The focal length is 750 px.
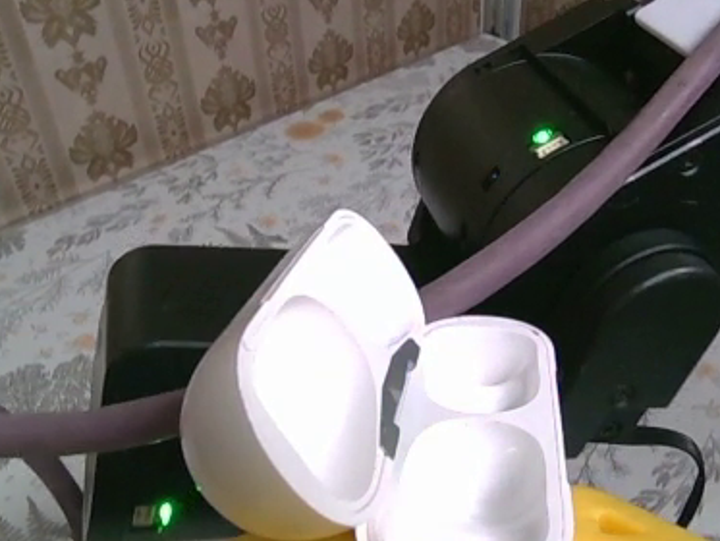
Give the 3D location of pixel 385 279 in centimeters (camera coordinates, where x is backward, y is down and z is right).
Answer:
(-10.8, 0.1, 0.4)

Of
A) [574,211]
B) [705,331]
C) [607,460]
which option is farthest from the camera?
[607,460]

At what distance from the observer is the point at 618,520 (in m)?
0.078

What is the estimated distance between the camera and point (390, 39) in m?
0.941

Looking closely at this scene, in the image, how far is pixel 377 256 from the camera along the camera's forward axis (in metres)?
0.109

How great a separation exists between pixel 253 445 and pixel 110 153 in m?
0.747

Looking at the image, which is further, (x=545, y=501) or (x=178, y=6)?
(x=178, y=6)

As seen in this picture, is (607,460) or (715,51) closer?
(715,51)

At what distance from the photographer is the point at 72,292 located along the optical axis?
614mm

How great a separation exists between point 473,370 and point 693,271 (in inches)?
2.29

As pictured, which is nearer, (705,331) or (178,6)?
(705,331)

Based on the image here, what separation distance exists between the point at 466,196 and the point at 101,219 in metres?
0.582

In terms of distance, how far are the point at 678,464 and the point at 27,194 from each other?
0.602 meters

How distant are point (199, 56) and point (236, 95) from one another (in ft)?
0.208

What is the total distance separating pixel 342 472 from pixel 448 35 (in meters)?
0.999

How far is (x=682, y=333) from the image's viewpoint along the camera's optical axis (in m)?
0.148

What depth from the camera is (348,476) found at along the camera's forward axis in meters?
0.072

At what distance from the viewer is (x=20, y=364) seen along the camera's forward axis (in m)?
0.555

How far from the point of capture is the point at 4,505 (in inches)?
18.25

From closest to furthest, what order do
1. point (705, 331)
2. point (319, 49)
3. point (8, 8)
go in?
1. point (705, 331)
2. point (8, 8)
3. point (319, 49)

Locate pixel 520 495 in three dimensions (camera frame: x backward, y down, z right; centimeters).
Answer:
(-7.8, 2.4, 1.7)

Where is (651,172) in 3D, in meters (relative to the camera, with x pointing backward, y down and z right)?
(-0.137, -0.018, 0.055)

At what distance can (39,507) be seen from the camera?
1.511 ft
